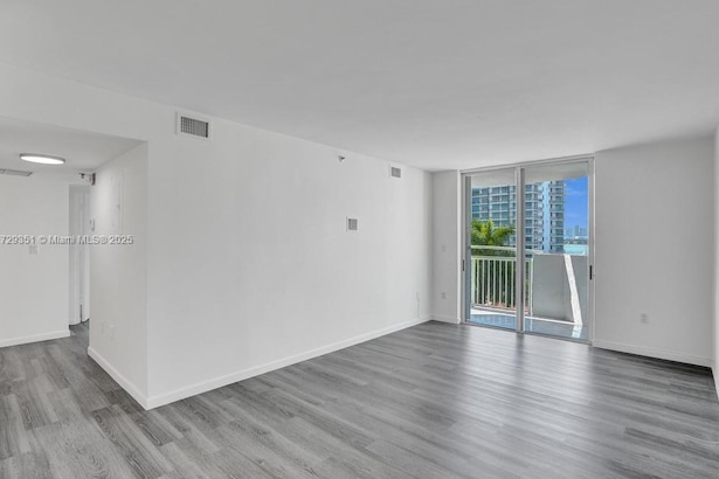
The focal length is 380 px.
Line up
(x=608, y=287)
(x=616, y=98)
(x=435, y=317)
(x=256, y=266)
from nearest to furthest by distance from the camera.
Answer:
(x=616, y=98) → (x=256, y=266) → (x=608, y=287) → (x=435, y=317)

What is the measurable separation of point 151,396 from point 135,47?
257cm

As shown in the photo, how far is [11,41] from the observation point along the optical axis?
2.12m

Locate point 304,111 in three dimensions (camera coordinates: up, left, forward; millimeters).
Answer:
(1119, 481, 3326)

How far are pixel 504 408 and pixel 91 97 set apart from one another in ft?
13.0

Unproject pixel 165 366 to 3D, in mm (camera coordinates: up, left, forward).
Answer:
(-1060, 1621, 3155)

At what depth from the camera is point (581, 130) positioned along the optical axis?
3.87m

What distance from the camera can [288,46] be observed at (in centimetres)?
220

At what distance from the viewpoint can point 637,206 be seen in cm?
456

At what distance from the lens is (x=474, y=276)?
628 cm

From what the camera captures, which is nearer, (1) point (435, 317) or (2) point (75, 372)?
(2) point (75, 372)

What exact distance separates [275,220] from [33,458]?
2.55 m

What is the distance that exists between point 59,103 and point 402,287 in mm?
4568

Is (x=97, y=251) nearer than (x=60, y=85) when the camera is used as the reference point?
No

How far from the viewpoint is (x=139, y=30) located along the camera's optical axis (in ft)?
6.64

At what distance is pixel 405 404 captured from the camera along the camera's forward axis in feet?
10.4

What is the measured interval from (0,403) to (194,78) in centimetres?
311

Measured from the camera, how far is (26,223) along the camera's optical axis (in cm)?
494

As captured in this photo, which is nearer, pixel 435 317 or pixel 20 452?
pixel 20 452

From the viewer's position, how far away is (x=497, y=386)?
3.56 meters

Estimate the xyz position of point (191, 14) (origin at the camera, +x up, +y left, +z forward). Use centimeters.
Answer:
(112, 84, 188)

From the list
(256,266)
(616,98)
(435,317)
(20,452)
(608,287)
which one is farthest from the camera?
(435,317)

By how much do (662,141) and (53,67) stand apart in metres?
5.71
